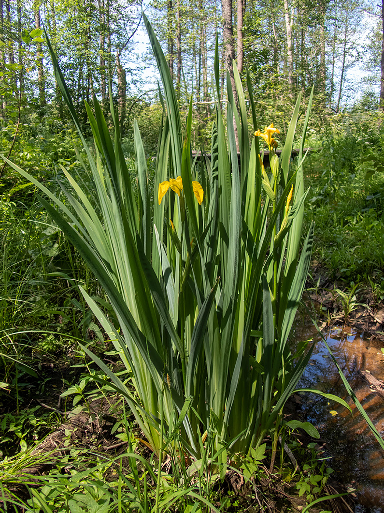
distance camera to the iris plant clump at <195, 271> (m): 0.92
Distance (the yellow iris flower at <179, 188>, the iris plant clump at <195, 271>) (m): 0.23
the iris plant clump at <195, 271> vs the yellow iris flower at <179, 188> bigger: iris plant clump
width of the iris plant clump at <195, 271> (m): 0.52
measured depth of the yellow iris flower at <179, 188> (m): 0.76
